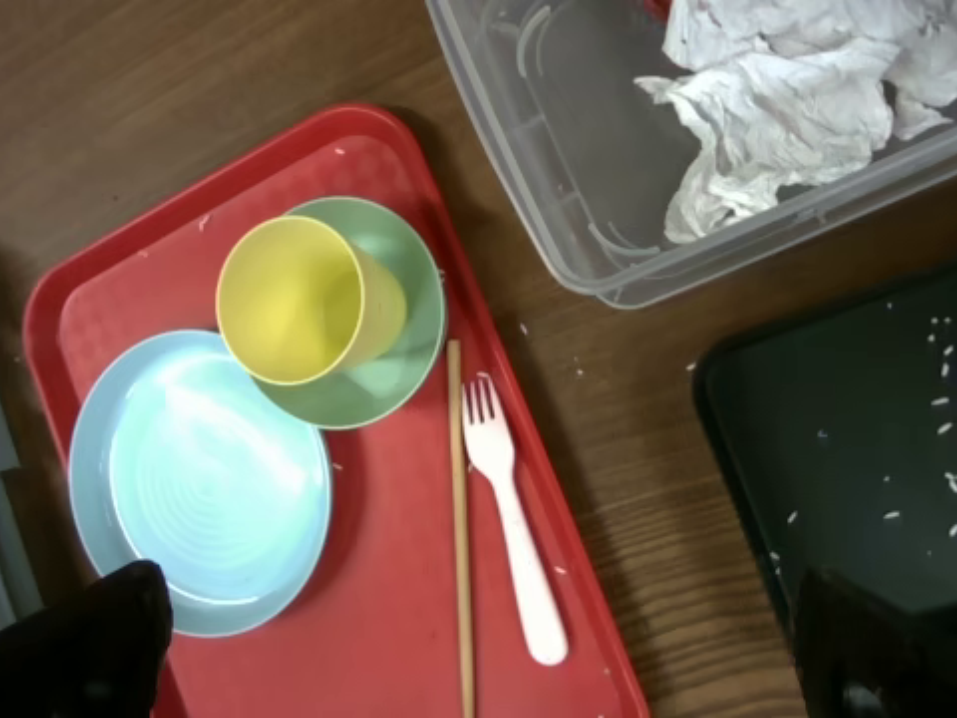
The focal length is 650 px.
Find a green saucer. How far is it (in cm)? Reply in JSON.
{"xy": [357, 395], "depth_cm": 34.1}
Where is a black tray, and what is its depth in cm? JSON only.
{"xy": [818, 387], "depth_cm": 32.0}
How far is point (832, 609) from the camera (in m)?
0.08
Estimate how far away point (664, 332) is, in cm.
34.0
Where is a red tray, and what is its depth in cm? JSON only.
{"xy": [353, 657], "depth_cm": 38.3}
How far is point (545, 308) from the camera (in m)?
0.35
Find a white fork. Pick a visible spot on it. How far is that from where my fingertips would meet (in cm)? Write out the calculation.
Where the fingertips would meet: at (477, 595), depth ≈ 9.5 cm
White fork: at (491, 449), depth ≈ 35.2 cm
Ahead = object depth - fingertip depth = 35.2 - 9.5 = 25.7 cm
Right of the fingertips ≈ 0.7 cm
Down from the fingertips ≈ 1.5 cm
Total distance = sqrt(ahead^2 + right^2 + down^2) = sqrt(25.7^2 + 0.7^2 + 1.5^2) = 25.8 cm
